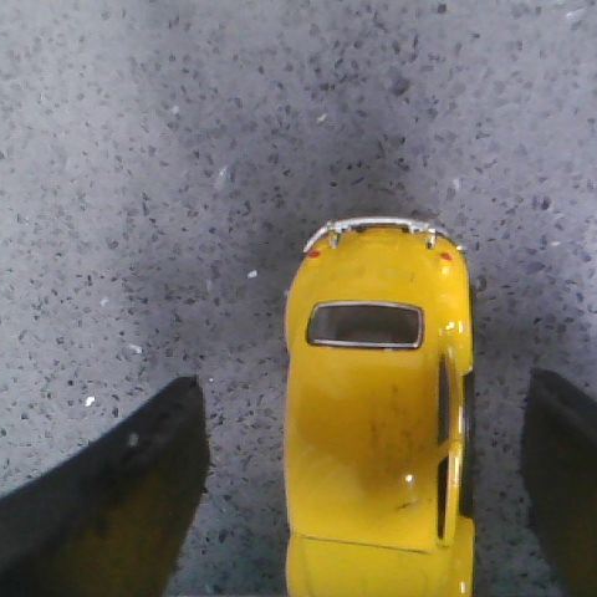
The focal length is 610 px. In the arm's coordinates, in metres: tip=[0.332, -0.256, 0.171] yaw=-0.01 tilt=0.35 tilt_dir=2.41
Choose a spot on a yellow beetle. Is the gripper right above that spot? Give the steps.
Yellow beetle: pixel (378, 305)
Going straight down, the gripper lands at: (372, 423)
Offset right in the image: about -0.001 m
Offset up in the image: about 0.023 m
Image right, in the arm's axes = (cos(yaw), sin(yaw)) = (cos(-0.01), sin(-0.01)) = (1.000, -0.010)
Image up, in the arm's axes = (-sin(yaw), cos(yaw)) = (0.010, 1.000)
Move = offset right * image right + offset up * image up = -0.001 * (1.000, -0.010) + 0.023 * (0.010, 1.000) = (-0.001, 0.023) m
Goal = tip + move = (0.332, -0.256) + (-0.001, 0.023) = (0.331, -0.233) m
Length of the move = sqrt((-0.001)^2 + 0.023^2) = 0.023 m
Lined up (within 0.02 m)? 0.023 >= 0.02, so no
